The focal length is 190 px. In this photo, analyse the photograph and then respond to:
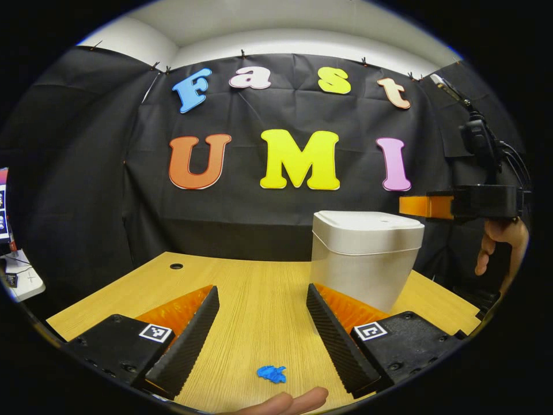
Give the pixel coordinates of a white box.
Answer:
[23, 280]

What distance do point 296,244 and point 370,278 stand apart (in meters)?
0.46

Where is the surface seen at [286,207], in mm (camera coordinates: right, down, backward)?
(37, 1, -707)

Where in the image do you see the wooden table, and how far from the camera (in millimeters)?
(245,288), 472 millimeters

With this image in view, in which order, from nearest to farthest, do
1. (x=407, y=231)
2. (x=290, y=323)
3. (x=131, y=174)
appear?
(x=407, y=231) < (x=290, y=323) < (x=131, y=174)

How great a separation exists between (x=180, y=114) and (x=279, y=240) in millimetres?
800

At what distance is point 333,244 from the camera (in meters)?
0.25

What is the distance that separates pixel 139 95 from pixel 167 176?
1.997 feet

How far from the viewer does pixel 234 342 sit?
256 mm

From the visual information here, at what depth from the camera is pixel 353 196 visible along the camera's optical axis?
72.5 cm

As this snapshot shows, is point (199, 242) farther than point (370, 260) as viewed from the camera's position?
Yes

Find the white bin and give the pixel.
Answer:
[366,253]

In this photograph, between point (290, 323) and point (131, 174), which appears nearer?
point (290, 323)

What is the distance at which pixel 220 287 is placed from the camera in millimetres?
465

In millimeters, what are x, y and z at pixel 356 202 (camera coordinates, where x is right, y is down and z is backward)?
(340, -28, -726)

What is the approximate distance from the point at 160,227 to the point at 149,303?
0.45 meters

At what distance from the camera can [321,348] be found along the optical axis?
0.797ft

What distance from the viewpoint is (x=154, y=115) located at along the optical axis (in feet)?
2.16

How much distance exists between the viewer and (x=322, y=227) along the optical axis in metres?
0.30

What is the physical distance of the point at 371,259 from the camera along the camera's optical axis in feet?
0.76
